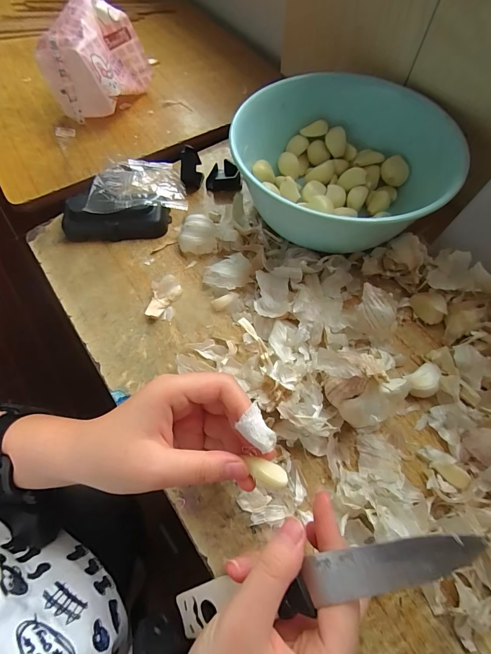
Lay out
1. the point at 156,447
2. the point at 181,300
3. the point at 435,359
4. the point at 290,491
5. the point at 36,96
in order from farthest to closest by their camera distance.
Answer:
1. the point at 36,96
2. the point at 181,300
3. the point at 435,359
4. the point at 290,491
5. the point at 156,447

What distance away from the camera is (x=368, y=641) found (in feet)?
0.612

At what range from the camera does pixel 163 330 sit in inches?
10.79

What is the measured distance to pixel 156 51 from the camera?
391 mm

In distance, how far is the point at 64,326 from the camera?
44.49 inches

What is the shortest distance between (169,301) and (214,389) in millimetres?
122

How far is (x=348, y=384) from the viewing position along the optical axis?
0.220m

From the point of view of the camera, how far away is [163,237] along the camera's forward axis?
0.310 metres

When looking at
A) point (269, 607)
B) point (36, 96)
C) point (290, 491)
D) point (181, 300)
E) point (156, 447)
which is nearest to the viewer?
point (269, 607)

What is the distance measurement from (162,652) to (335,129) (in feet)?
1.434

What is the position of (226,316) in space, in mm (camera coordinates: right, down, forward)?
(-17, -9, 278)

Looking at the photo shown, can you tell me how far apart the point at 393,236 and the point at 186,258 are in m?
0.192

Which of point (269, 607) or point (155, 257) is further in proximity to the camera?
point (155, 257)

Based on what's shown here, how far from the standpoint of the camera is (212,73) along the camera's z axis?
376 millimetres

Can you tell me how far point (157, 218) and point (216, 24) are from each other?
0.300 metres

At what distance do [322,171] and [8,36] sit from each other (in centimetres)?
43.9

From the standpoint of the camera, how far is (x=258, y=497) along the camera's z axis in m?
0.220

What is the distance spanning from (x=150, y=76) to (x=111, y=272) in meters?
0.239

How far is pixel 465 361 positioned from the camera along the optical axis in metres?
0.238

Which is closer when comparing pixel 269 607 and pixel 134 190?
pixel 269 607

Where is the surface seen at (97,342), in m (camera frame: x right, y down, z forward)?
(-0.127, 0.014, 0.266)

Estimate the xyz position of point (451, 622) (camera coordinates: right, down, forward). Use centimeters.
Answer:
(12.5, 17.8, 18.8)

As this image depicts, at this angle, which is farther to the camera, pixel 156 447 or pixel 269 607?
pixel 156 447
